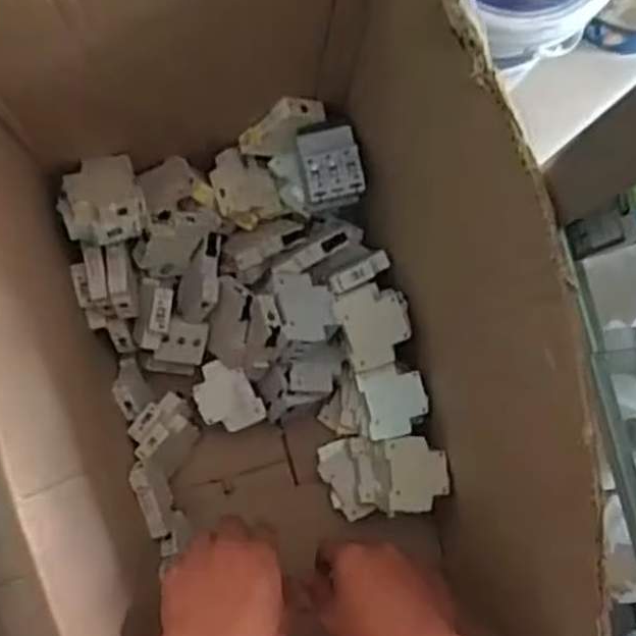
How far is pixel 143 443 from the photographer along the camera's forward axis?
2.633 ft

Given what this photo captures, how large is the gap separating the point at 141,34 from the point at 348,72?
203 mm

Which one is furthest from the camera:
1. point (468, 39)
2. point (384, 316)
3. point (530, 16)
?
point (530, 16)

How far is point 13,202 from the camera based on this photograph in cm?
62.0

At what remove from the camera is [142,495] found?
2.474 feet

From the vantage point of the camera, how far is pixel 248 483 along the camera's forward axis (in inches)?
34.76

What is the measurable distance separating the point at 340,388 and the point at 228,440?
0.482ft

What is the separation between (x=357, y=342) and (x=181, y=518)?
0.289m

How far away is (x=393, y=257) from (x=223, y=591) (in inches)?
17.64

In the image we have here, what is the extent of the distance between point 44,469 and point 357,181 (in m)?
0.428

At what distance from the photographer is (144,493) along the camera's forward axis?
75.5cm

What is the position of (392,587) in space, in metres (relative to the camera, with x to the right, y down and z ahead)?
(0.051, 0.186, 0.491)

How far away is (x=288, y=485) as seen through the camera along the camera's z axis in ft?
2.908

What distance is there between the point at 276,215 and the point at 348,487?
315 millimetres

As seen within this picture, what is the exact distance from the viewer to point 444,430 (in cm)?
78.0

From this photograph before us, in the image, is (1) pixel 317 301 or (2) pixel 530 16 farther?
(2) pixel 530 16

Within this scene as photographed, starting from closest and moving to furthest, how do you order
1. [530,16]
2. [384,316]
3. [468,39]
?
[468,39]
[384,316]
[530,16]

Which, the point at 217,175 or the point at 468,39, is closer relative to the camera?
the point at 468,39

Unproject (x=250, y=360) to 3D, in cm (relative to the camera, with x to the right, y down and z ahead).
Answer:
(-7.5, 5.1, 82.2)

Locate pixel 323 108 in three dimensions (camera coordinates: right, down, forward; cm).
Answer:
(0.3, -19.5, 79.0)

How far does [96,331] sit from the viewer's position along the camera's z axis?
0.793 meters

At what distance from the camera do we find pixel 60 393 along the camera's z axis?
604 millimetres

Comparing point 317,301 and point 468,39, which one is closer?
point 468,39
